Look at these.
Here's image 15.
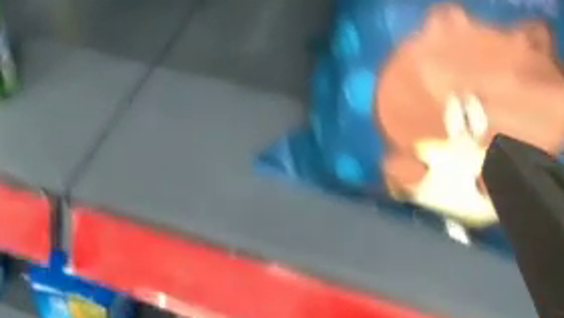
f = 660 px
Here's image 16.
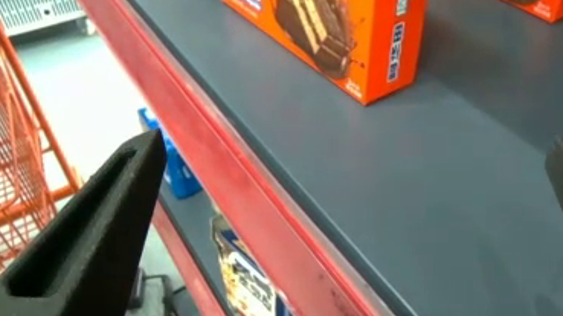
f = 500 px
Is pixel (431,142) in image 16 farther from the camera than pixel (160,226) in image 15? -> no
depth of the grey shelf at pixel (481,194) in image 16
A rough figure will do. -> about 26 cm
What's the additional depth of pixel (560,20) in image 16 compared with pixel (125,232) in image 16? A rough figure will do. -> about 28 cm
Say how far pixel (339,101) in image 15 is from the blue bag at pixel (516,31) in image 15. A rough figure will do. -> about 9 cm
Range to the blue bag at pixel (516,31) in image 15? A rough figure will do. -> about 31 cm
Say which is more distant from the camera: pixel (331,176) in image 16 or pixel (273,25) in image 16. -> pixel (273,25) in image 16
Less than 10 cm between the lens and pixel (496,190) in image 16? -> no
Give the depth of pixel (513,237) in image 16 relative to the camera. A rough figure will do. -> about 24 cm
